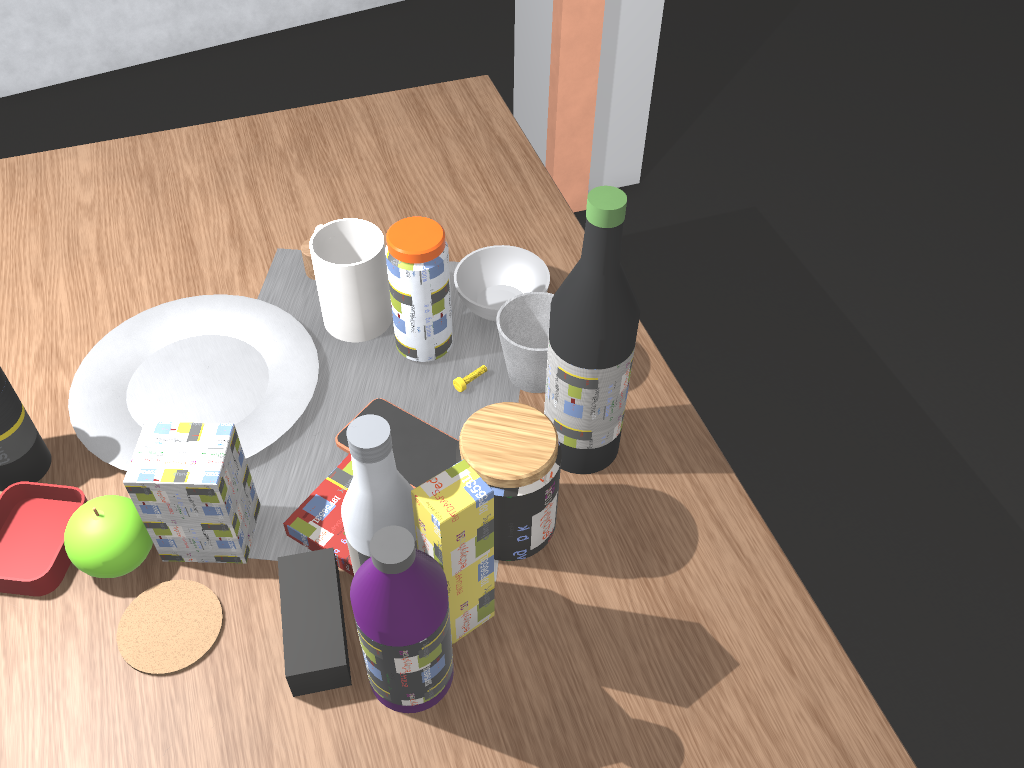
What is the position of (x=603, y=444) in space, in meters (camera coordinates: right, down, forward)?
(0.086, 0.057, 0.887)

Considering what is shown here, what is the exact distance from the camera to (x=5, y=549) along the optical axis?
0.85m

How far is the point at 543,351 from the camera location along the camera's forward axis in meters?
0.92

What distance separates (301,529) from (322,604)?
0.09m

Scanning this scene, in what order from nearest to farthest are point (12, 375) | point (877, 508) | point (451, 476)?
point (451, 476), point (12, 375), point (877, 508)

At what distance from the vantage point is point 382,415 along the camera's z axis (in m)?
0.95

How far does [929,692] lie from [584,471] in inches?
44.84

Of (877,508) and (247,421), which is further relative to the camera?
(877,508)

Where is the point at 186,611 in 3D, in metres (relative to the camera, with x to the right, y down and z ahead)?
(-0.278, 0.194, 0.810)

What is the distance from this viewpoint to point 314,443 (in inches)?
36.87

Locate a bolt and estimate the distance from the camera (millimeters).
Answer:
(464, 381), 979 millimeters

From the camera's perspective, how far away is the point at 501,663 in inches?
30.98

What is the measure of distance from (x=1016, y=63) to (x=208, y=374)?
3117 mm

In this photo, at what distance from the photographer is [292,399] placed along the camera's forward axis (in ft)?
3.14

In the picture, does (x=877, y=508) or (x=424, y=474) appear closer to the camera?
(x=424, y=474)

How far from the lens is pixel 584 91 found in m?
2.31

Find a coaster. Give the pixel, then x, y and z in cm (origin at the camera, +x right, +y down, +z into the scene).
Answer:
[170,627], at (-28.8, 20.5, 80.0)

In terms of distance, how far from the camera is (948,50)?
3.20m

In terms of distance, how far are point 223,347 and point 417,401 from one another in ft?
0.73
